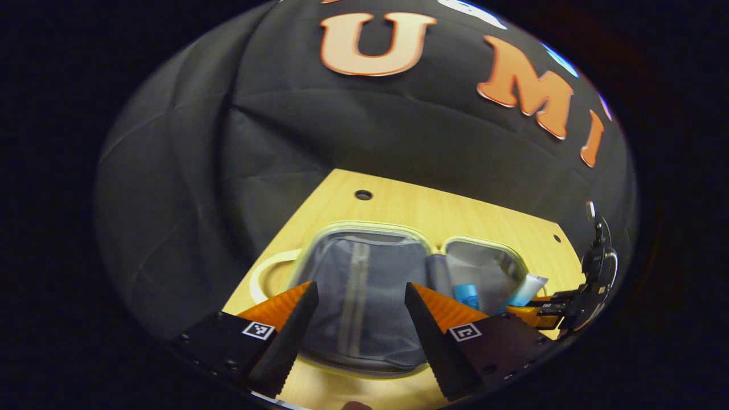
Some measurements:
Range to pixel (416, 217)?
Options: 13.3 inches | 19.5 inches
Answer:
19.5 inches
Can you tell me whether pixel (372, 144) or pixel (236, 307) is closer to the camera?
Options: pixel (236, 307) | pixel (372, 144)
Answer:
pixel (236, 307)
What's the depth of pixel (325, 108) in this frame?
Options: 18.6 inches | 40.4 inches
Answer:
18.6 inches
What's the z-distance of pixel (430, 156) from the camera?
Options: 20.9 inches | 3.0 inches | 5.8 inches | 11.0 inches
Answer:
20.9 inches
Pixel (275, 119) closer than 40 inches to the lens?
Options: Yes | No
Answer:
Yes
